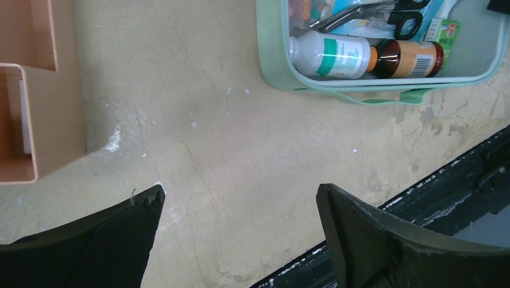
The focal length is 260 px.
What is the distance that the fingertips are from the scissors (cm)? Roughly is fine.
26 cm
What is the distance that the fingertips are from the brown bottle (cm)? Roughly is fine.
25 cm
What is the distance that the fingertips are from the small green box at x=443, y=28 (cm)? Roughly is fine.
32 cm
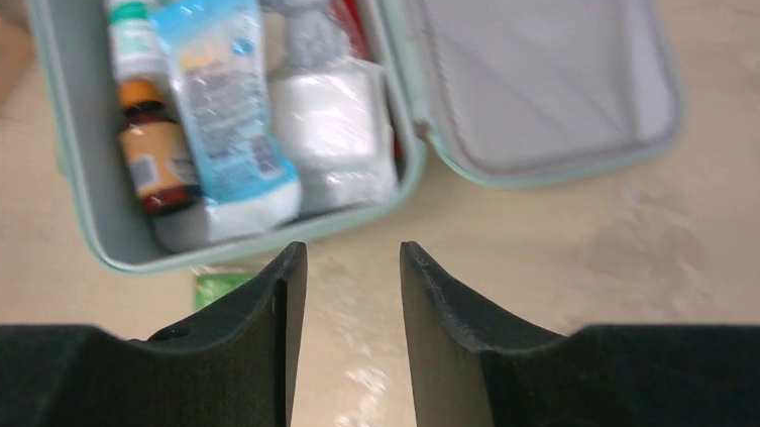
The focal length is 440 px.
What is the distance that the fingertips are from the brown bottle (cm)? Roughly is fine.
22 cm
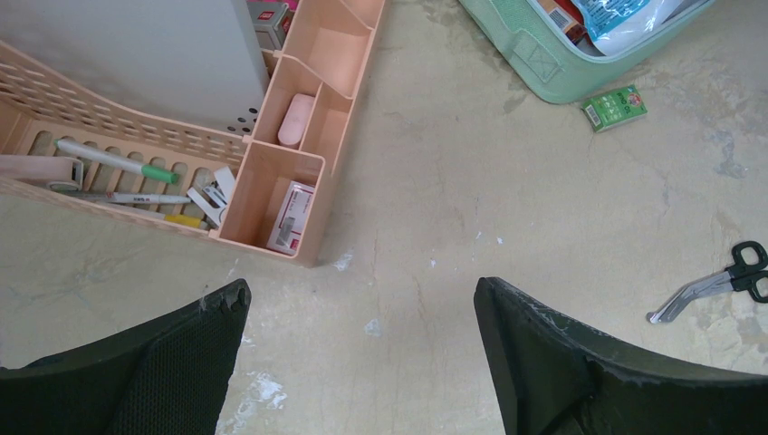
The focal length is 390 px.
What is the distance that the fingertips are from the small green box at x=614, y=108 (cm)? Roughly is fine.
38 cm
